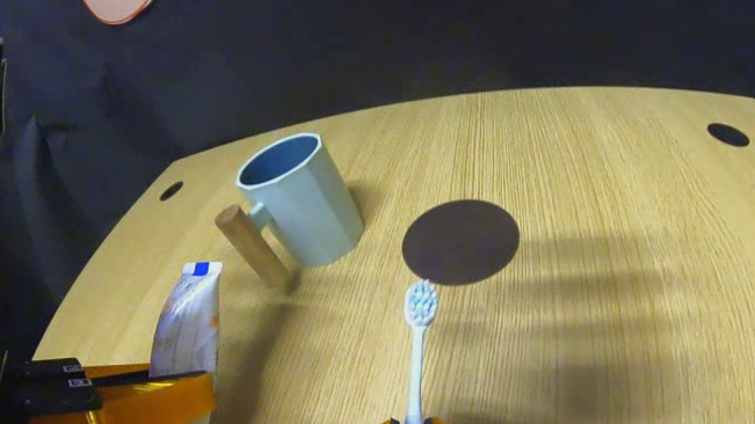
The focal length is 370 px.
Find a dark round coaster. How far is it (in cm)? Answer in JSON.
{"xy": [462, 241], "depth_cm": 29.1}
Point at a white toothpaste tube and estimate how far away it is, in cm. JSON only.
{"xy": [183, 353], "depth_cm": 18.5}
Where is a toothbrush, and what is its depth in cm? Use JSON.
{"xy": [420, 305], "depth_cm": 17.7}
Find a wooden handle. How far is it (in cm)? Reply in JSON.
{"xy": [234, 224], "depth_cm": 23.3}
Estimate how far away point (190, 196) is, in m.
0.526
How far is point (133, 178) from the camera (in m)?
0.682
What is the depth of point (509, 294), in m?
0.246
